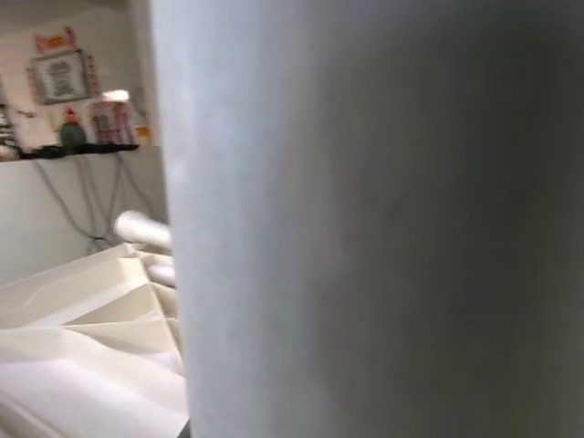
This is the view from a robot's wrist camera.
- Is the spot at pixel [266, 67] at less than 5 inches from the camera?
1: No 2: Yes
- 2
- Is the spot at pixel [288, 265] at less than 5 inches from the camera?
1: Yes 2: No
- 1
- Is the spot at pixel [417, 186] at less than 4 inches from the camera?
1: Yes 2: No
- 1
- Is the spot at pixel [384, 203] at less than 4.6 inches from the camera?
1: No 2: Yes
- 2
- Is the spot at pixel [372, 251] at less than 1.1 inches from the camera?
1: Yes 2: No
- 2
